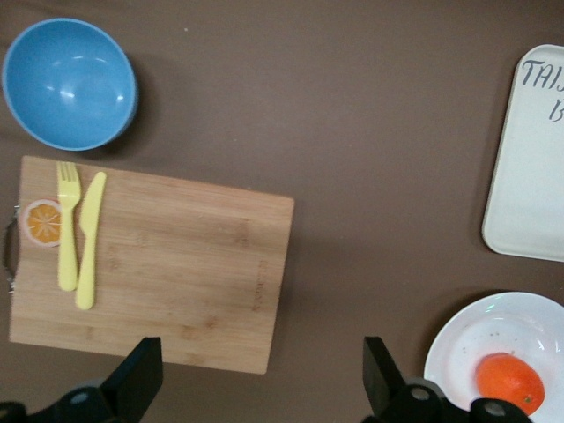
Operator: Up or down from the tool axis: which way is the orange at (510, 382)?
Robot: down
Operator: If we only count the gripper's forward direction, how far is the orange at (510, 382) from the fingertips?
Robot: approx. 24.9cm
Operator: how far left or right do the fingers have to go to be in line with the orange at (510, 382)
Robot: right 29.4cm
